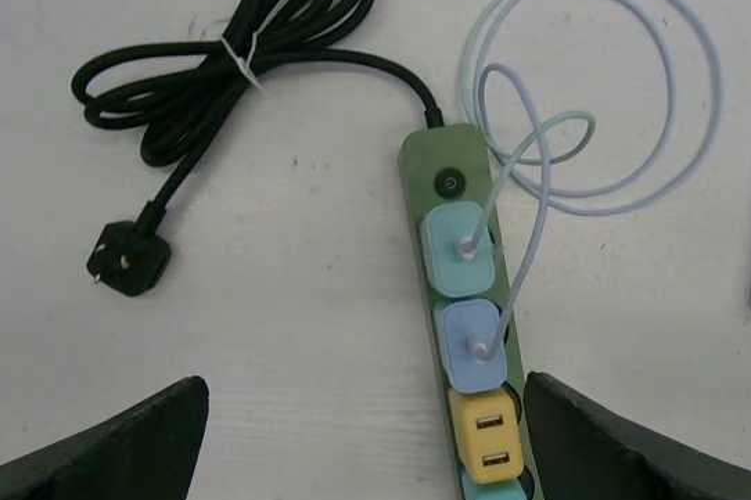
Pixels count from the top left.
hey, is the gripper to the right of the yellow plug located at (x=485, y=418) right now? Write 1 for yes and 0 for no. 0
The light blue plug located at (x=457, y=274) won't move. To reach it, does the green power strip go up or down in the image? Down
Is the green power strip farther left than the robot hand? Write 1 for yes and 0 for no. 0
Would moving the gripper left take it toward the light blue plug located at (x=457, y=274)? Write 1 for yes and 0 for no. 0
